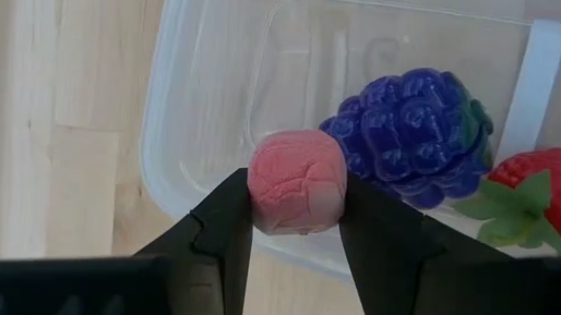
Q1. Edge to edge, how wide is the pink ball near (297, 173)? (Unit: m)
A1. 0.025 meters

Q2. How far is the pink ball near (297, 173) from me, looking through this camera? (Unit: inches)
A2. 3.5 inches

